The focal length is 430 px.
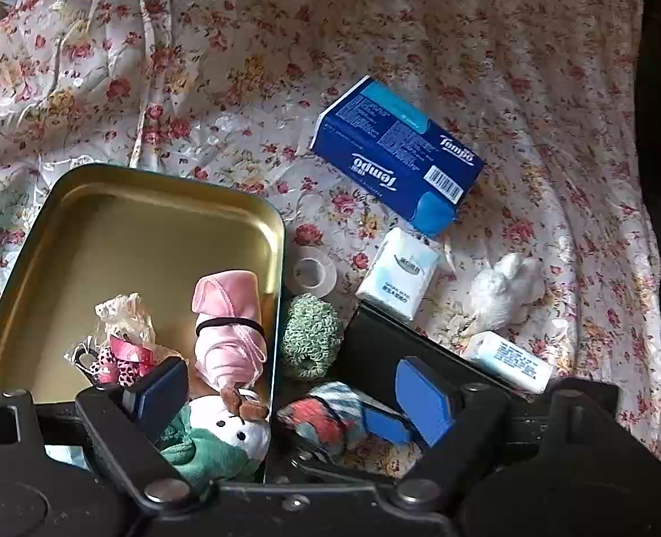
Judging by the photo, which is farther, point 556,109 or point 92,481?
point 556,109

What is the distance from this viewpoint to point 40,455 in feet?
0.195

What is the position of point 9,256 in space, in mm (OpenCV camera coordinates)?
(-262, -10, 279)

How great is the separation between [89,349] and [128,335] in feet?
0.118

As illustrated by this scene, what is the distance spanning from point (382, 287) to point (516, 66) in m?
0.587

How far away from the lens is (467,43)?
659 millimetres

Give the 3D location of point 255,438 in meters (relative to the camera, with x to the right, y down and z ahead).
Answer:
(-0.043, 0.100, 0.234)

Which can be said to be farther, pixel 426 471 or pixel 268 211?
pixel 268 211

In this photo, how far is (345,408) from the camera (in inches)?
11.00

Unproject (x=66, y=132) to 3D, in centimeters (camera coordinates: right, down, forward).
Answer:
(-25.7, -13.4, 34.6)

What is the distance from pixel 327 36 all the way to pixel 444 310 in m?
0.402

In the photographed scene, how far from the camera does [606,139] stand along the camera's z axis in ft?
2.226

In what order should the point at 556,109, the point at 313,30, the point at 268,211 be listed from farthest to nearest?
the point at 556,109 → the point at 313,30 → the point at 268,211

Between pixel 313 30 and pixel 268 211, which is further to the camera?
pixel 313 30

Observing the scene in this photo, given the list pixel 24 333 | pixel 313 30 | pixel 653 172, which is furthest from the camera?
pixel 653 172

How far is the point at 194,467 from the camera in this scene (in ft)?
0.698

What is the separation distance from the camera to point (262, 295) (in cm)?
33.8

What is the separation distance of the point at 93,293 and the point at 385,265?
9.67 inches

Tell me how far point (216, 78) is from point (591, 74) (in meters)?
0.776

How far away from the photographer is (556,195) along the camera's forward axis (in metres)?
0.525

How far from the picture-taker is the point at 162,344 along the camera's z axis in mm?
295

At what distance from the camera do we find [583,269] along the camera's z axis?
48.5 centimetres

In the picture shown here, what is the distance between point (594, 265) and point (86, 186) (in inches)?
23.66
